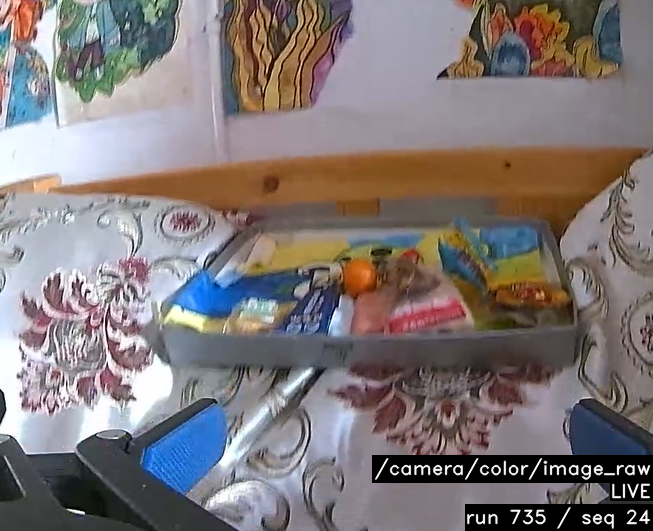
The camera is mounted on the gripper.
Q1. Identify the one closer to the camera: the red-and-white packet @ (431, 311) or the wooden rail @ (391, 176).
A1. The red-and-white packet

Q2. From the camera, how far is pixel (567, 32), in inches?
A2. 23 in

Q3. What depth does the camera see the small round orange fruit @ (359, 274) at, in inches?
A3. 19 in

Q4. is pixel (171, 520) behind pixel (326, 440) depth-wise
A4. No

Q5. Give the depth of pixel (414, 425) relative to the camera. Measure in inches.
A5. 14 in

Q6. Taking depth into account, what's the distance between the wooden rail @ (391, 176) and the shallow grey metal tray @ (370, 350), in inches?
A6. 11 in

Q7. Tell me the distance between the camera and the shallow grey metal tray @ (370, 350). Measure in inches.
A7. 16 in

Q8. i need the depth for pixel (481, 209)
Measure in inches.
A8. 24 in

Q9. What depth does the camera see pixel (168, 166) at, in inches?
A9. 30 in

